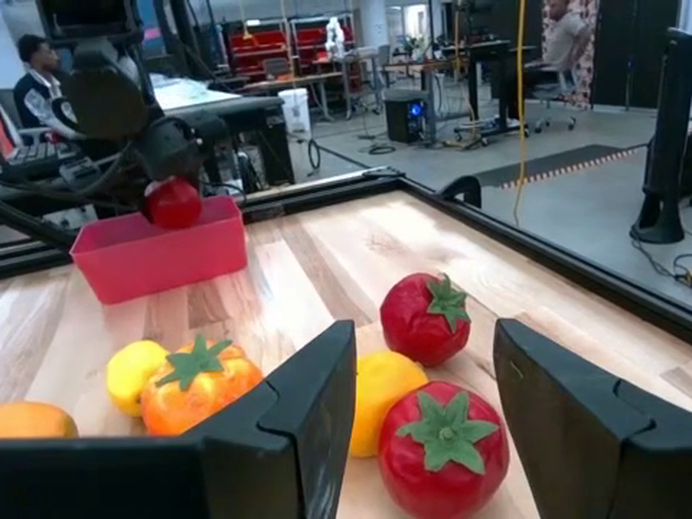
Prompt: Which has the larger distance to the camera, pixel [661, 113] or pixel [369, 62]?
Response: pixel [369, 62]

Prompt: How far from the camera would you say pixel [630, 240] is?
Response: 2.58 metres

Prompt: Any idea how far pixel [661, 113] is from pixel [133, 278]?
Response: 2.69 metres

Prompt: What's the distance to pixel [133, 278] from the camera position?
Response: 0.54 metres

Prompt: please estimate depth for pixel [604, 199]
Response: 3.19 metres

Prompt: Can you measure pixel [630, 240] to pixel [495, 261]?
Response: 2.55 metres

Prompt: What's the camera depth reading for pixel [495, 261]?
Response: 0.50 metres

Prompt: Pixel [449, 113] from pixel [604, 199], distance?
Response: 2.42 metres

